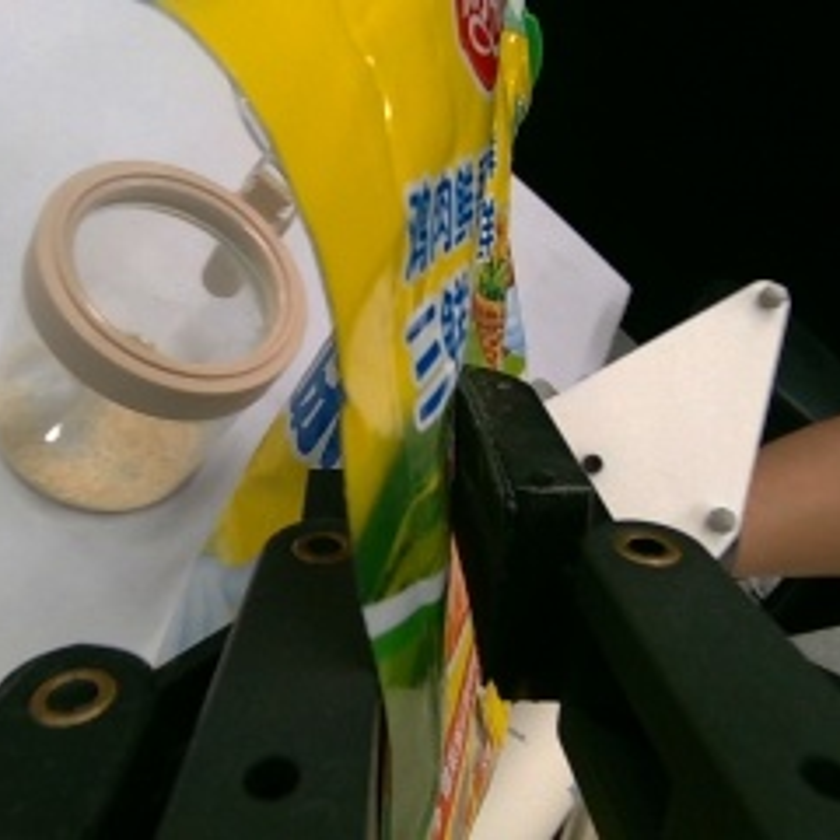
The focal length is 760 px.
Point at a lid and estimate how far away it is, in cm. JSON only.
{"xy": [166, 386], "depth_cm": 19.7}
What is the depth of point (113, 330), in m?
0.194
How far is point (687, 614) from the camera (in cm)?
6.5
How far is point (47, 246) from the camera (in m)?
0.198
